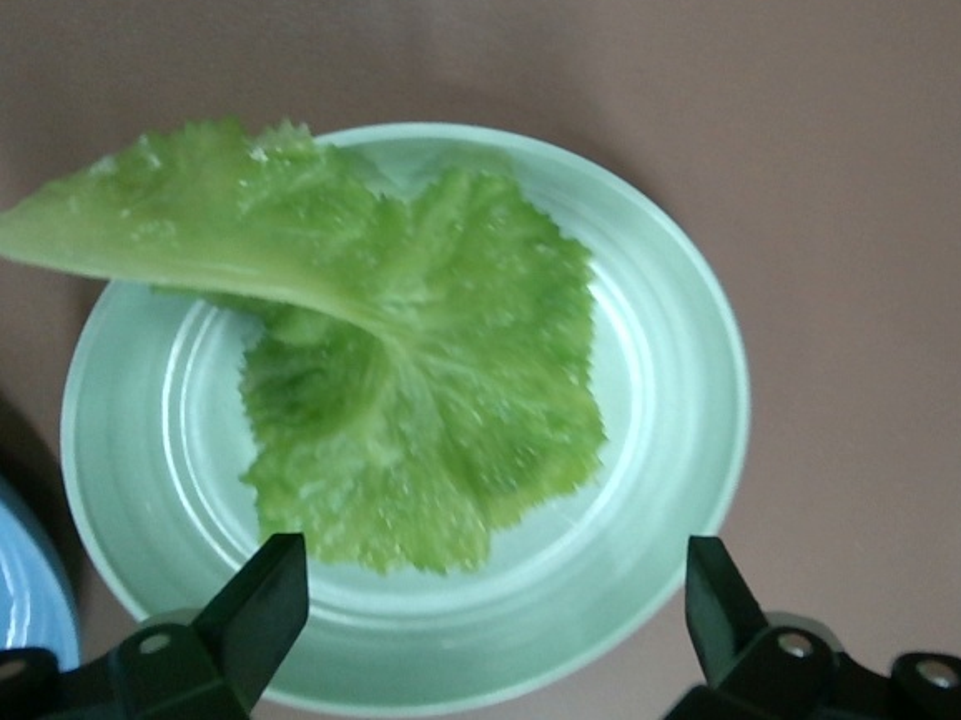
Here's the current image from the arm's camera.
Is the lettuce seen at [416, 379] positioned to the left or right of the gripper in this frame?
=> left
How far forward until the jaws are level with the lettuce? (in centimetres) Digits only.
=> 2.8
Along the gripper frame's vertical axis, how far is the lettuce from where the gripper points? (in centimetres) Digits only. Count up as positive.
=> 4.5
